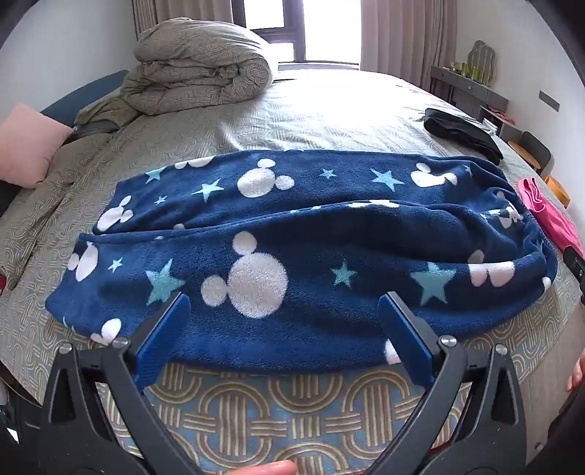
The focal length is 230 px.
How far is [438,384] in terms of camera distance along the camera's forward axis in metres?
0.04

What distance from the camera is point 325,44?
1.69 metres

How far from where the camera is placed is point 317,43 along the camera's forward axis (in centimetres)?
168.8

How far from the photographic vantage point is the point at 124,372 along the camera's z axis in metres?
0.05

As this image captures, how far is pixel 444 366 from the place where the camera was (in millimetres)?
52

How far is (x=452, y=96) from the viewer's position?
1.55 meters

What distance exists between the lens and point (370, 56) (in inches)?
63.08
